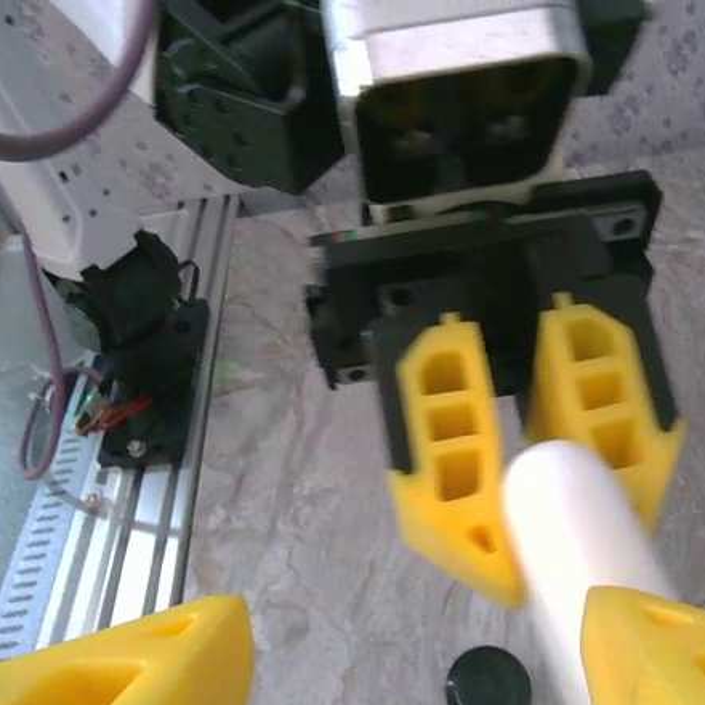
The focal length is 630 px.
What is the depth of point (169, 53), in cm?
22.1
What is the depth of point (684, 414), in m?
0.488
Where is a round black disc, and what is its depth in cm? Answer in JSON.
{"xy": [489, 692], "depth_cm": 35.1}
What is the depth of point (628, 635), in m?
0.075
